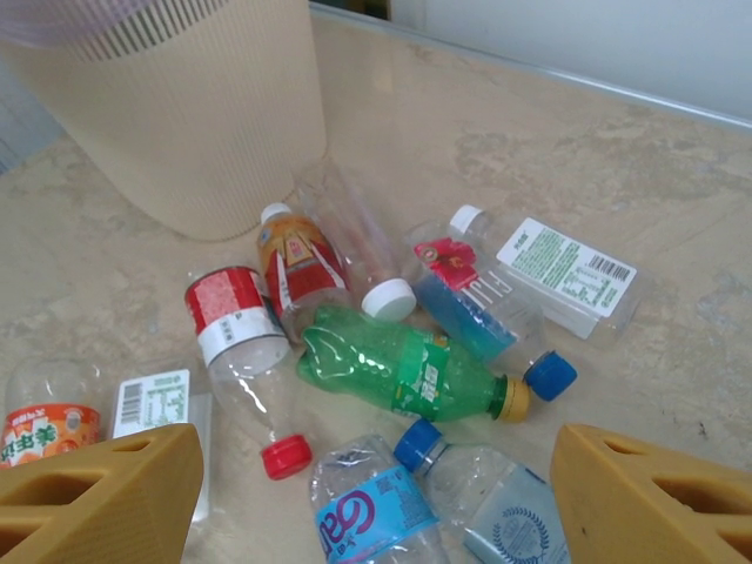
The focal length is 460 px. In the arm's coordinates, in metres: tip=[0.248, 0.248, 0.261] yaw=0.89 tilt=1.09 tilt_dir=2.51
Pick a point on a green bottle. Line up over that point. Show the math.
Green bottle: at (408, 370)
Where the gripper would land: (411, 549)
Error right in the picture ~ 0.002 m
Error up in the picture ~ 0.102 m
Picture right, in the arm's axes = (cos(yaw), sin(yaw)) = (cos(0.89), sin(0.89)) = (0.629, 0.777)
Picture up, in the arm's axes = (-sin(yaw), cos(yaw)) = (-0.777, 0.629)
Move = error right * picture right + error up * picture up = 0.002 * (0.629, 0.777) + 0.102 * (-0.777, 0.629) = (-0.078, 0.066) m
Goal = tip + move = (0.248, 0.248) + (-0.078, 0.066) = (0.170, 0.314) m
Distance to move = sqrt((-0.078)**2 + 0.066**2) = 0.102 m
Already lined up (within 0.02 m)? 0.102 >= 0.02, so no
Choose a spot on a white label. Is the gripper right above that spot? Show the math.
White label: at (559, 263)
Where the gripper would land: (411, 549)
Error right in the picture ~ 0.121 m
Error up in the picture ~ 0.192 m
Picture right, in the arm's axes = (cos(yaw), sin(yaw)) = (cos(0.89), sin(0.89)) = (0.629, 0.777)
Picture up, in the arm's axes = (-sin(yaw), cos(yaw)) = (-0.777, 0.629)
Move = error right * picture right + error up * picture up = 0.121 * (0.629, 0.777) + 0.192 * (-0.777, 0.629) = (-0.073, 0.215) m
Goal = tip + move = (0.248, 0.248) + (-0.073, 0.215) = (0.175, 0.463) m
Distance to move = sqrt((-0.073)**2 + 0.215**2) = 0.227 m
Lined up (within 0.02 m)? 0.227 >= 0.02, so no
